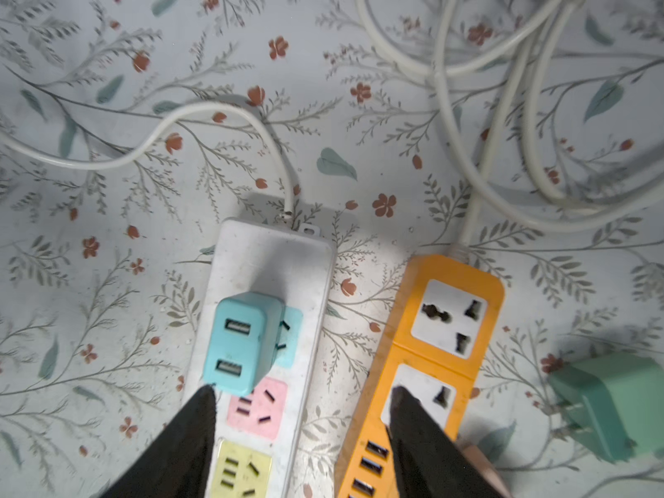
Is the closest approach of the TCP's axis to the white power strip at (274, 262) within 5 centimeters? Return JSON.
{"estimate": true}
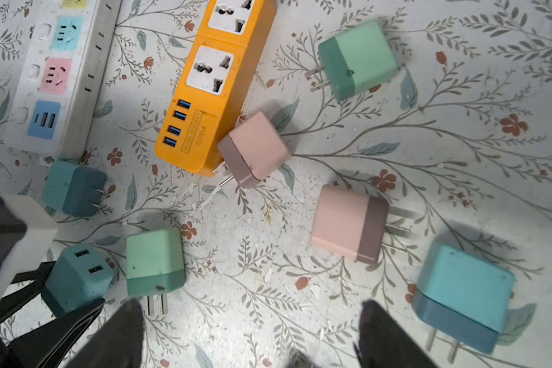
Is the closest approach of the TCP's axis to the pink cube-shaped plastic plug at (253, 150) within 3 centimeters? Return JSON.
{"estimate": true}
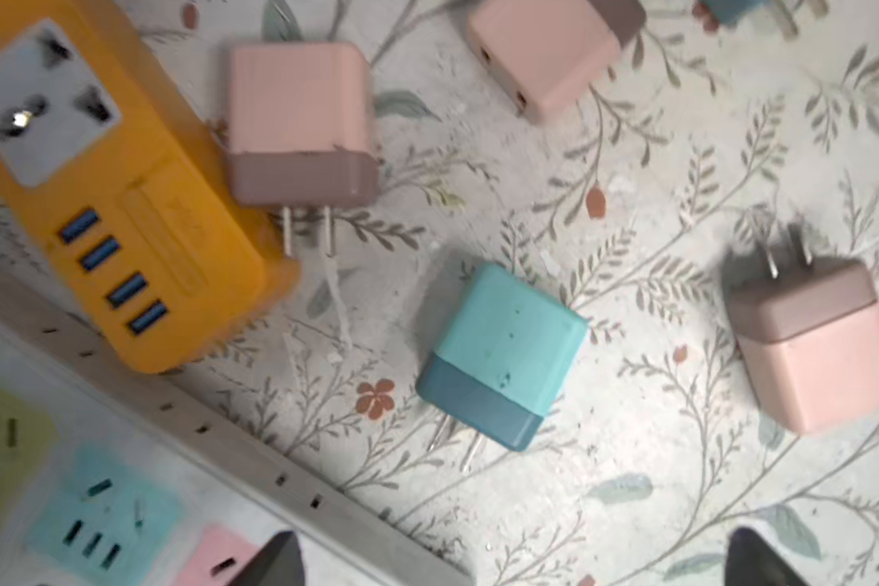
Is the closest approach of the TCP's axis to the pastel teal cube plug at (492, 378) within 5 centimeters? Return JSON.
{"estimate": true}
